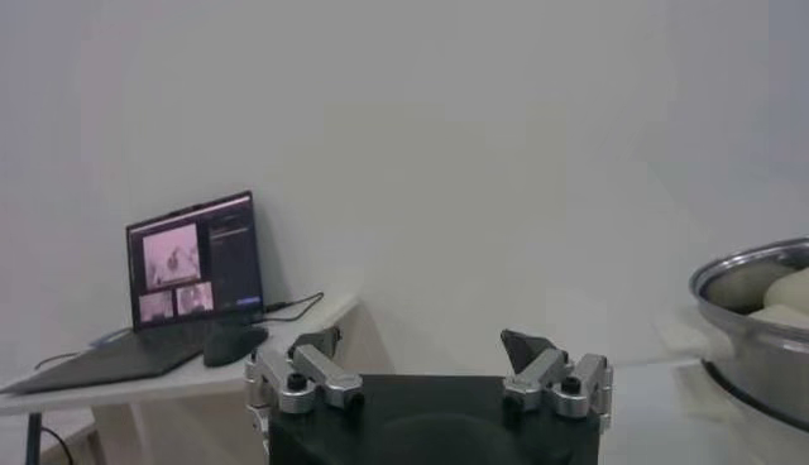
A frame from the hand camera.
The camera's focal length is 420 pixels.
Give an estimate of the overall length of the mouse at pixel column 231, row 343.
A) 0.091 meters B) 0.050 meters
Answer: A
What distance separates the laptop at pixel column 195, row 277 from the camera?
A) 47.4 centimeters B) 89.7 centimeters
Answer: B
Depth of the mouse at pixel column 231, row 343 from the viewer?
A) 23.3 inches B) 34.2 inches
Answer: A
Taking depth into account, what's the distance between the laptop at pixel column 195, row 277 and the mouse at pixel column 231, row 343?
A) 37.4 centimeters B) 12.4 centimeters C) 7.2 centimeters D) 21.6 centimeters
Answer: A
